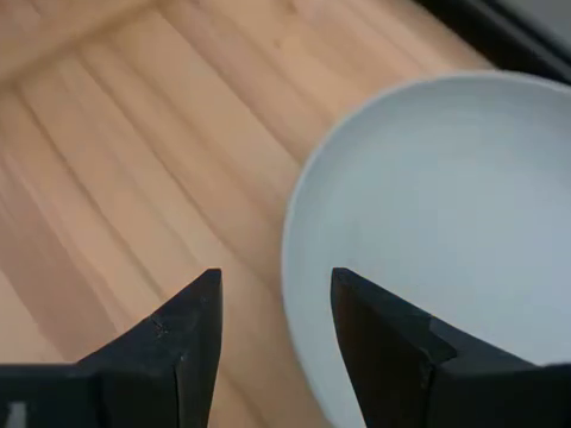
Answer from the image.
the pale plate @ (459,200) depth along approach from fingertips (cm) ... 9
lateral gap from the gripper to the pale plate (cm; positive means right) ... 10
